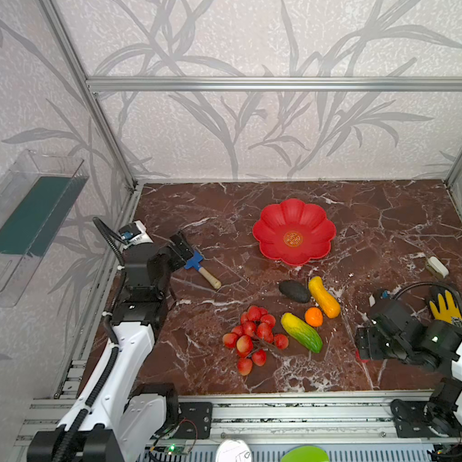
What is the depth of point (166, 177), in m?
1.267
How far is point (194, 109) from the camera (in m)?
1.045
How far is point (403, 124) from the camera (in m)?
1.106
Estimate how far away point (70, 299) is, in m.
0.930
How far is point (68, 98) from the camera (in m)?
0.918
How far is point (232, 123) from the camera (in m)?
1.094
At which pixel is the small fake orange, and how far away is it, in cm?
(314, 315), 87.5 cm
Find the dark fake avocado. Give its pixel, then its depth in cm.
(300, 293), 91.1 cm
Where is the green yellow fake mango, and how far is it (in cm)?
(303, 333), 84.5 cm
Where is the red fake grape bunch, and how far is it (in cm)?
(251, 340), 81.5 cm
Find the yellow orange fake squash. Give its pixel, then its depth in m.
(331, 306), 0.900 m
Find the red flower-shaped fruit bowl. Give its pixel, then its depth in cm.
(294, 232), 110.4 cm
